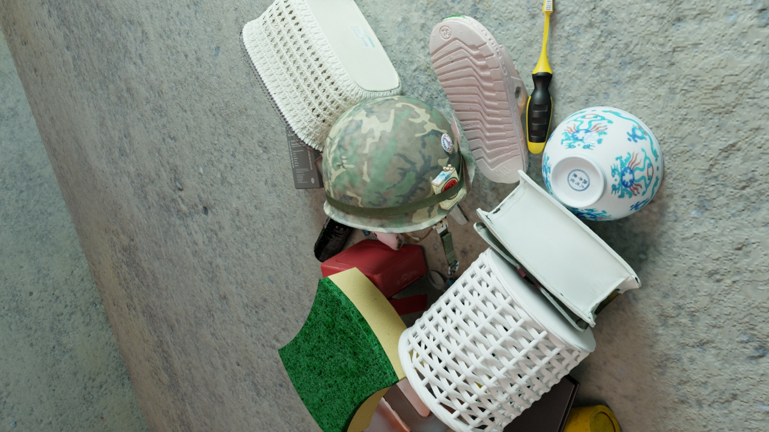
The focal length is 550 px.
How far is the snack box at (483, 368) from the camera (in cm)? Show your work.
Endpoints: (491, 314), (491, 410)
Physical span: about 15.5 cm
Apparent span = 410 - 314 = 96 px
Depth = focal length * physical span / apparent span = 550 * 15.5 / 96 = 88.8 cm
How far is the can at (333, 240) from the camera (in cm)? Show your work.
Endpoints: (340, 223), (321, 262)
Physical span: about 8.4 cm
Apparent span = sqrt((340 - 321)^2 + (262 - 223)^2) = 43 px
Depth = focal length * physical span / apparent span = 550 * 8.4 / 43 = 107.4 cm
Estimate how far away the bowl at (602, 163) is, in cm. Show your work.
Endpoints: (541, 163), (663, 163)
Physical span: about 14.6 cm
Apparent span = 663 - 541 = 122 px
Depth = focal length * physical span / apparent span = 550 * 14.6 / 122 = 65.8 cm
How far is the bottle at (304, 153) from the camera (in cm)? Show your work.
Endpoints: (287, 125), (298, 189)
Physical span: about 12.0 cm
Apparent span = sqrt((298 - 287)^2 + (189 - 125)^2) = 65 px
Depth = focal length * physical span / apparent span = 550 * 12.0 / 65 = 101.5 cm
